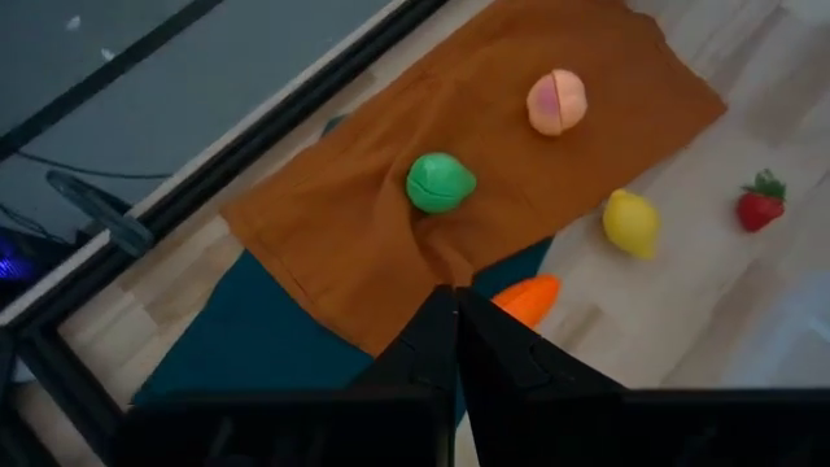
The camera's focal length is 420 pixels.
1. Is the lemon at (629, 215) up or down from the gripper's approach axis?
down
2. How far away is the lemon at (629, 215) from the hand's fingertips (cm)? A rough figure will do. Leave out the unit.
29
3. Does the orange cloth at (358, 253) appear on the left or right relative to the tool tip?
left
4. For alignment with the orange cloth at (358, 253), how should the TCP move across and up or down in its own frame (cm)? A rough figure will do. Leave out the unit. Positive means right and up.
-6, -8
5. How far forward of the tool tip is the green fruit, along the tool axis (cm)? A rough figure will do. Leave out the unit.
24
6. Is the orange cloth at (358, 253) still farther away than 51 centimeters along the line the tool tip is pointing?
No
